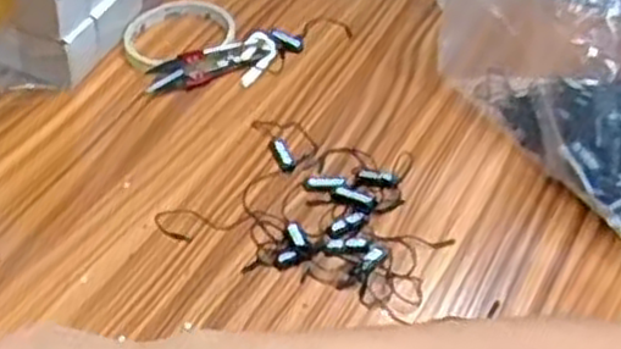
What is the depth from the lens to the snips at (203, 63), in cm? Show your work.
Edge pixels: (146, 88), (276, 51)
Actual size across the line of sight ≈ 10.1 cm
Size in the image = √((276 − 146)² + (88 − 51)²) = 135 px
Focal length ≈ 880 px
Distance from the camera = focal length × actual size ÷ size in the image = 880 × 10.1 ÷ 135 = 65.8 cm
